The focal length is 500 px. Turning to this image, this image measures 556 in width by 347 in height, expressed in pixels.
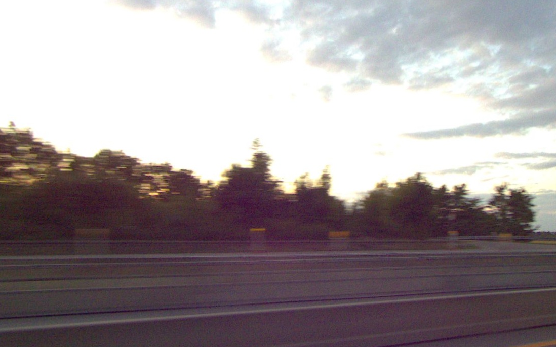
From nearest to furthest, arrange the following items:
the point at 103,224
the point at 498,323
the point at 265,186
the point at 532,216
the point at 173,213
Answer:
the point at 498,323
the point at 103,224
the point at 173,213
the point at 265,186
the point at 532,216

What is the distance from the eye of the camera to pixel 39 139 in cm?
4815

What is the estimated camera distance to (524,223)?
2483 inches

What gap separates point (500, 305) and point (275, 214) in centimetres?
3373

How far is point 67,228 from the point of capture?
30.3m

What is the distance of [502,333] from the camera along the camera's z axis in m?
6.72

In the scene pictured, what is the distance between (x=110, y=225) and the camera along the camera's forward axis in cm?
3134

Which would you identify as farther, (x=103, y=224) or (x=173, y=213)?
(x=173, y=213)

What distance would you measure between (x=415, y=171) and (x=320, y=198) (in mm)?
11855

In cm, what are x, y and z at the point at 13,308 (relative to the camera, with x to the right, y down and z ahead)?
(-430, 212, 807)

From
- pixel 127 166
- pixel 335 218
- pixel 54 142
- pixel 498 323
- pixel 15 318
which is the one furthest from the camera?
pixel 127 166

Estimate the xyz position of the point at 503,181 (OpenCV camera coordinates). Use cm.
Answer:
(3005, 105, 6582)

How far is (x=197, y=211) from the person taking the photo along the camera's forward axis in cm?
3602

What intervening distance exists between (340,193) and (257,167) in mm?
11789

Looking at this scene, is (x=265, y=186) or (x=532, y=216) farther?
(x=532, y=216)

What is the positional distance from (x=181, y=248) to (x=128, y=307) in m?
23.9

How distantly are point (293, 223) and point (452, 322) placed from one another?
108ft

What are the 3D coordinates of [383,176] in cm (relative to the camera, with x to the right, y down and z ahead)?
(1220, 43, 5770)

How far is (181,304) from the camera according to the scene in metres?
9.03

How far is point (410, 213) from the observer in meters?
49.4

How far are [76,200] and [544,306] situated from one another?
29.4 metres

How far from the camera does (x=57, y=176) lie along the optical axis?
3163cm

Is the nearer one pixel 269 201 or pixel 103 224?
pixel 103 224
